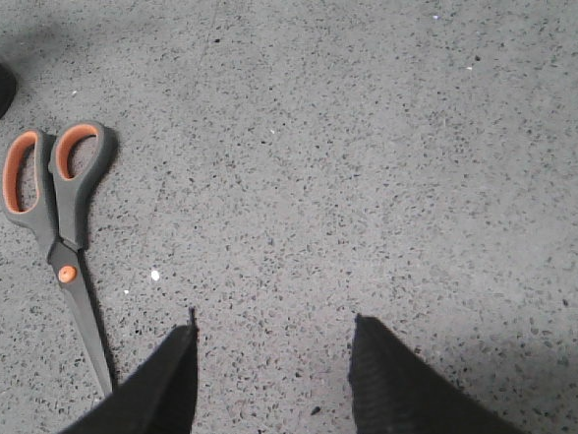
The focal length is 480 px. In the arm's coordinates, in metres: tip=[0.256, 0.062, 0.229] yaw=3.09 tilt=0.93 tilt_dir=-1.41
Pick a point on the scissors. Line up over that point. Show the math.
Scissors: at (57, 217)
Spot straight below the gripper: (348, 426)
Error right in the picture ~ -0.164 m
Error up in the picture ~ 0.128 m
Picture right, in the arm's axes = (cos(yaw), sin(yaw)) = (cos(3.09), sin(3.09)) = (-0.999, 0.052)
Picture up, in the arm's axes = (-sin(yaw), cos(yaw)) = (-0.052, -0.999)
Move = error right * picture right + error up * picture up = -0.164 * (-0.999, 0.052) + 0.128 * (-0.052, -0.999) = (0.157, -0.136) m
Target = tip + move = (0.256, 0.062) + (0.157, -0.136) = (0.413, -0.074) m
Distance to move = sqrt(0.157**2 + (-0.136)**2) = 0.208 m
Lined up already (within 0.02 m)? 0.208 >= 0.02, so no
